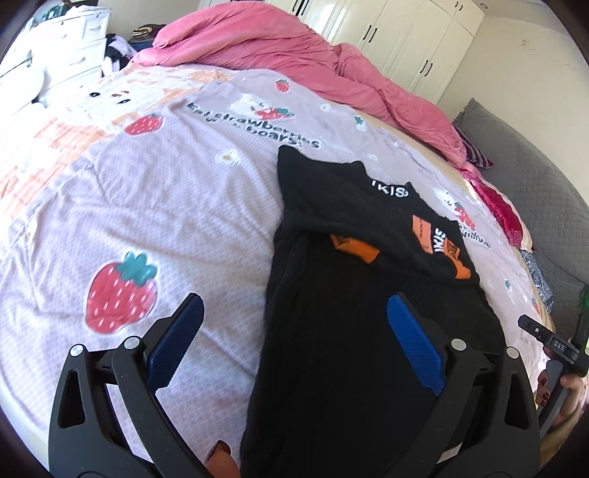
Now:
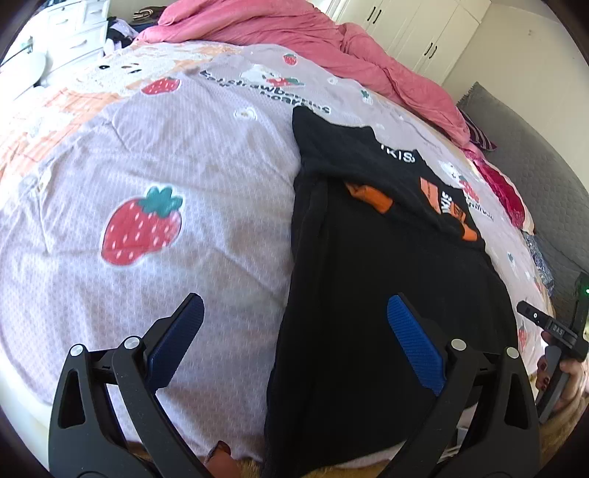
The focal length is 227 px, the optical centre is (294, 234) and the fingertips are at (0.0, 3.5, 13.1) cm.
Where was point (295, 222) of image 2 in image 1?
[270, 290]
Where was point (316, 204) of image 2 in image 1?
[292, 270]
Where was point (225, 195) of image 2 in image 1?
[199, 262]
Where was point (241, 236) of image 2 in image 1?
[213, 309]
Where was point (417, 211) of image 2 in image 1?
[406, 259]
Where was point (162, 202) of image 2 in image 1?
[138, 270]
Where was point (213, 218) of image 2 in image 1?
[186, 290]
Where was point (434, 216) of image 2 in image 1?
[425, 259]
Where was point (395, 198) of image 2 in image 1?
[382, 248]
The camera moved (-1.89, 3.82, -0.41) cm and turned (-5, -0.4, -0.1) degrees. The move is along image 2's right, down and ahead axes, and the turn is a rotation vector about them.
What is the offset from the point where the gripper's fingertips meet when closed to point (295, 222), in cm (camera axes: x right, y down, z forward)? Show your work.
Match in image 1: (270, 290)
Lens distortion: small
With the camera's turn undone = (270, 290) rotated by (5, 0.4, 0.1) degrees = (272, 269)
Parallax in y = 269 - 222 = 47 px
Pixels from centre = 269 - 234 = 35 px
Depth = (focal length * move down - pixels from centre * move ahead) / parallax = (227 * 3.82 - 35 * (-0.41)) / 47 = (867.14 - (-14.35)) / 47 = 881.49 / 47 = 18.8 cm
Right of the camera = (x - centre x) * depth / focal length = (295 - 294) * 18.8 / 227 = 0.1 cm
Down from the camera = (y - centre y) * depth / focal length = (222 - 234) * 18.8 / 227 = -1.0 cm
From the fingertips = (right, down, depth) - fingertips = (0.1, -1.0, 18.8) - (0.0, 3.5, 13.1) = (0.1, -4.5, 5.7) cm
Between the fingers? no
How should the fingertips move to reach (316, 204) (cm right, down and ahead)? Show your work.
Match in image 1: (292, 270)
Lens distortion: small
With the camera's turn undone = (292, 270) rotated by (5, 0.4, 0.1) degrees = (294, 250)
Parallax in y = 250 - 204 = 46 px
Pixels from centre = 250 - 234 = 16 px
Depth = (focal length * move down - pixels from centre * move ahead) / parallax = (227 * 3.82 - 16 * (-0.41)) / 46 = (867.14 - (-6.56)) / 46 = 873.7 / 46 = 19.0 cm
Right of the camera = (x - centre x) * depth / focal length = (316 - 294) * 19.0 / 227 = 1.8 cm
Down from the camera = (y - centre y) * depth / focal length = (204 - 234) * 19.0 / 227 = -2.5 cm
From the fingertips = (right, down, depth) - fingertips = (1.8, -2.5, 19.0) - (0.0, 3.5, 13.1) = (1.8, -6.0, 5.9) cm
Between the fingers? no
